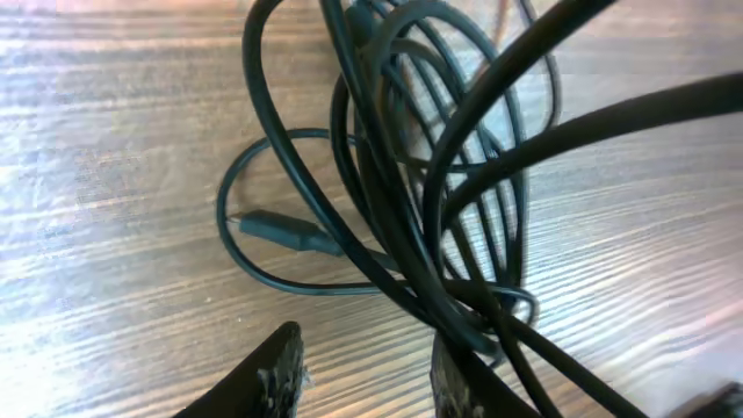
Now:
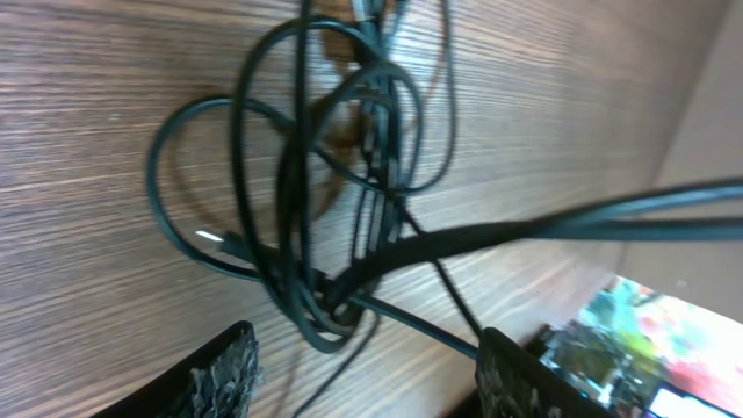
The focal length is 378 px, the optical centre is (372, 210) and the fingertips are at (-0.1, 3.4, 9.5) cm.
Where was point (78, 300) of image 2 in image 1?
[115, 313]
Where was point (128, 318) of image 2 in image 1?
[162, 334]
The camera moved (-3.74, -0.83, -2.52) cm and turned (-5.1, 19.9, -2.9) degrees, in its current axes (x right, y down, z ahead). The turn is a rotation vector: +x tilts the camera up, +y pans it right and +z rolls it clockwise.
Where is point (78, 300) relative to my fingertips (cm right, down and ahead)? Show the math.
Same point in image 1: (115, 313)
Lens distortion: small
Without the rotation = (115, 313) rotated by (5.1, -19.9, 2.9) degrees = (-146, 289)
Shift in x = -146 - 78 = -224 px
Pixels from centre = -146 - 372 = -518 px
Depth = (focal length * move right - pixels from centre * move ahead) / shift = (378 * (-3.74) - (-518) * (-2.52)) / (-224) = (-1413.72 - 1305.36) / (-224) = -2719.08 / (-224) = 12.1 cm
Right of the camera = (x - centre x) * depth / focal length = (78 - 372) * 12.1 / 378 = -9.4 cm
Down from the camera = (y - centre y) * depth / focal length = (300 - 210) * 12.1 / 378 = 2.9 cm
From the fingertips = (right, down, depth) - fingertips = (-9.4, 2.9, 12.1) - (-0.1, 3.4, 9.5) = (-9.3, -0.5, 2.6) cm
If I closed now, would that point be between the fingertips? no
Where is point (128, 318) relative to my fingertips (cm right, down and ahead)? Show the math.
Same point in image 1: (162, 334)
Lens distortion: small
Without the rotation = (162, 334) rotated by (5.1, -19.9, 2.9) degrees = (-59, 314)
Shift in x = -59 - 128 = -187 px
Pixels from centre = -59 - 372 = -431 px
Depth = (focal length * move right - pixels from centre * move ahead) / shift = (378 * (-3.74) - (-431) * (-2.52)) / (-187) = (-1413.72 - 1086.12) / (-187) = -2499.84 / (-187) = 13.4 cm
Right of the camera: about -8.8 cm
Down from the camera: about 3.9 cm
From the fingertips = (right, down, depth) - fingertips = (-8.8, 3.9, 13.4) - (-0.1, 3.4, 9.5) = (-8.7, 0.5, 3.9) cm
If I closed now, would that point be between the fingertips? no
